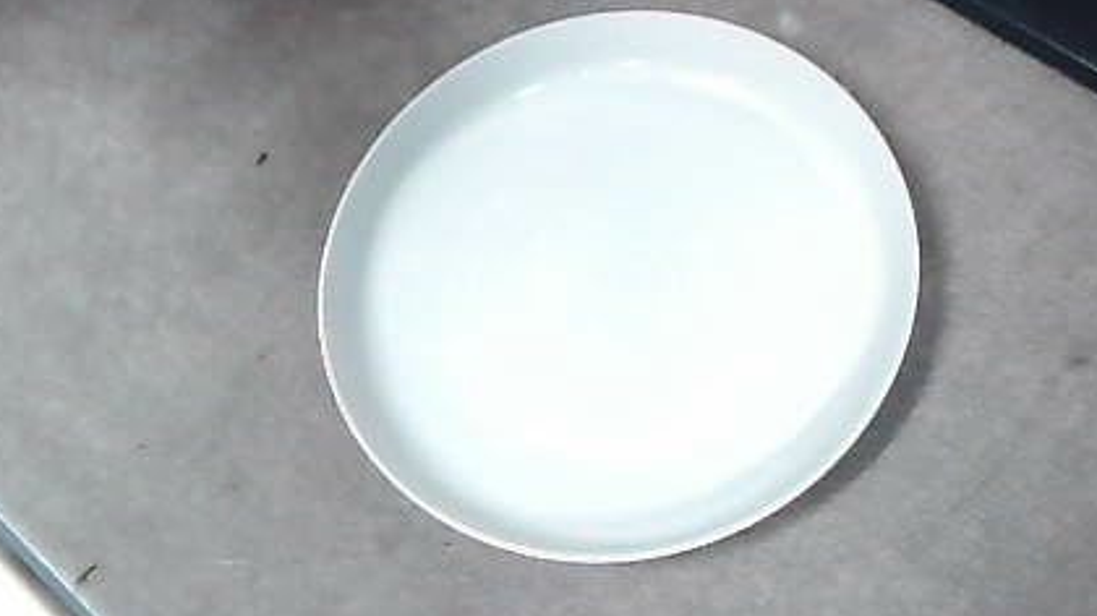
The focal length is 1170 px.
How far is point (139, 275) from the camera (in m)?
0.42
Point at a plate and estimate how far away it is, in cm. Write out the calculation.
Pixel: (620, 267)
Edge pixels: (319, 288), (915, 288)
Apparent span = 915 − 319 = 596 px
Physical span ≈ 18.4 cm
Depth = focal length × physical span ÷ apparent span = 1170 × 18.4 ÷ 596 = 36.1 cm
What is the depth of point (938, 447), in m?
0.34
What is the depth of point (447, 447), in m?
0.37
